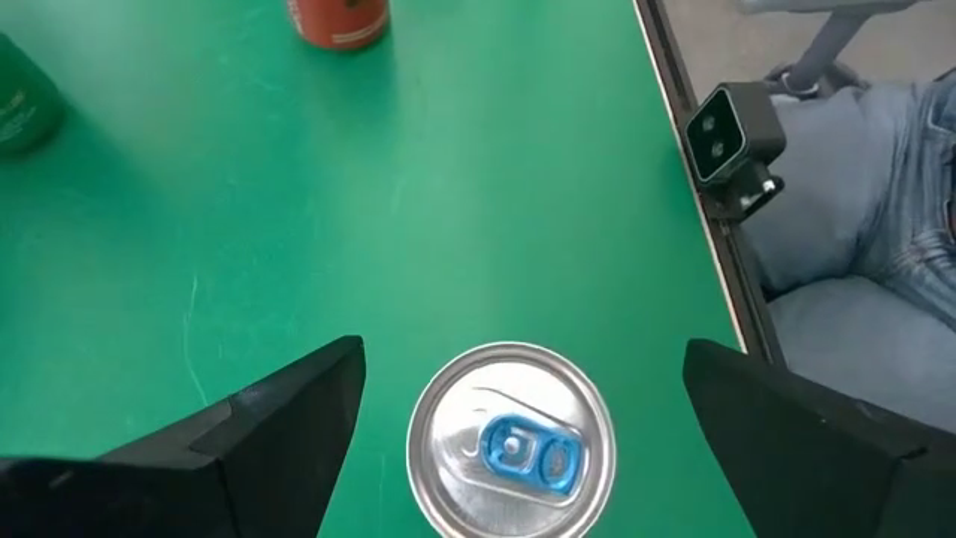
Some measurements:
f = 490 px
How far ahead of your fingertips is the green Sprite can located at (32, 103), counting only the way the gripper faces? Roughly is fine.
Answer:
19 cm
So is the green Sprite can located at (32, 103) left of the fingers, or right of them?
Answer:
left
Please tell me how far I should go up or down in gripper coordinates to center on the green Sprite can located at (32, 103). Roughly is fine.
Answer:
up 5 cm
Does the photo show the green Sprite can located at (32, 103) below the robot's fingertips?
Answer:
no
